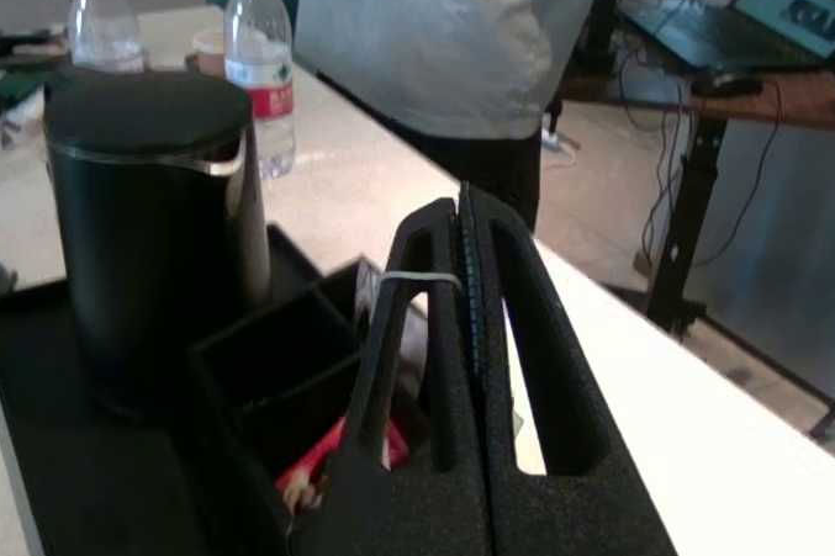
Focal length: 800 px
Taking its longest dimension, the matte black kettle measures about 18 cm.
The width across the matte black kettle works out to 12 cm.
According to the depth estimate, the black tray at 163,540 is 43 cm from the camera.
